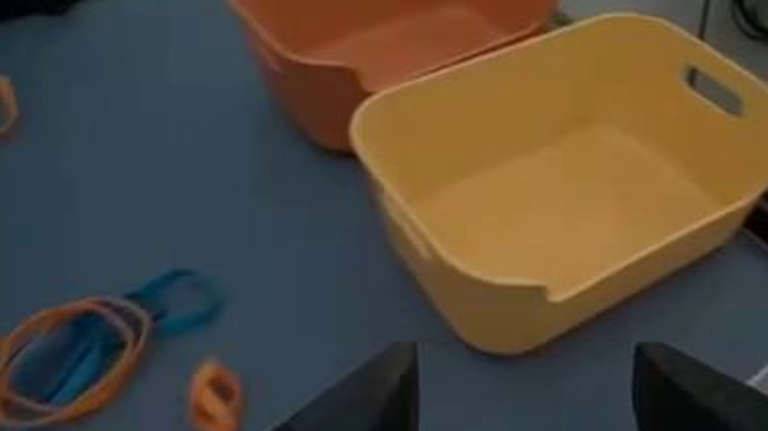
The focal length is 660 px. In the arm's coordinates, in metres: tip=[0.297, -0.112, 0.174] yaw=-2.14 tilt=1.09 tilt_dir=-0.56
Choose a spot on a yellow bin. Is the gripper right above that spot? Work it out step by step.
Yellow bin: pixel (567, 171)
Where the gripper would land: below the picture
Gap right in the picture ≈ 0.044 m
Gap up in the picture ≈ 0.255 m
Picture right, in the arm's axes = (cos(yaw), sin(yaw)) = (cos(-2.14), sin(-2.14)) = (-0.539, -0.842)
Picture up, in the arm's axes = (-sin(yaw), cos(yaw)) = (0.842, -0.539)
Move = gap right · picture right + gap up · picture up = 0.044 · (-0.539, -0.842) + 0.255 · (0.842, -0.539) = (0.191, -0.174) m
Target = tip + move = (0.297, -0.112) + (0.191, -0.174) = (0.488, -0.286) m
Distance to move = √(0.191² + (-0.174)²) = 0.258 m
Lined up (within 0.02 m)? 0.258 ≥ 0.02, so no
